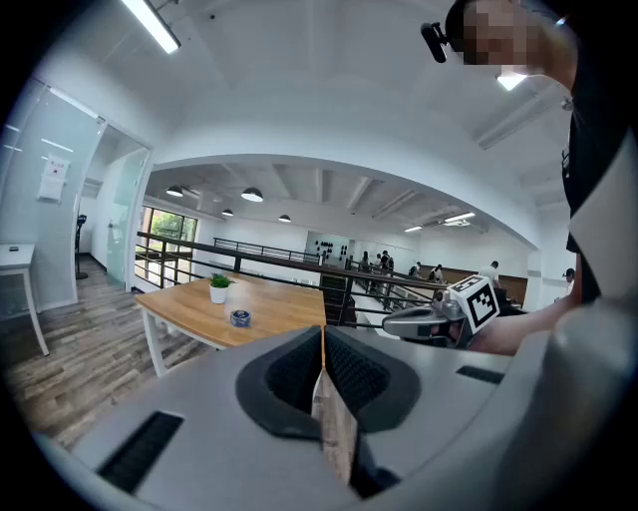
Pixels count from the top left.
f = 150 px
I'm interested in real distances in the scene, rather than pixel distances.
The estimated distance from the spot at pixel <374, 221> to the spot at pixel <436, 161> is 5.08 metres.
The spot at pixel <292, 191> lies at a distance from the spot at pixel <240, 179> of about 2.09 metres.
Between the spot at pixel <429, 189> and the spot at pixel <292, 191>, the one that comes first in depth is the spot at pixel <429, 189>.
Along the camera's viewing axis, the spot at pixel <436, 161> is 1.56 metres out.
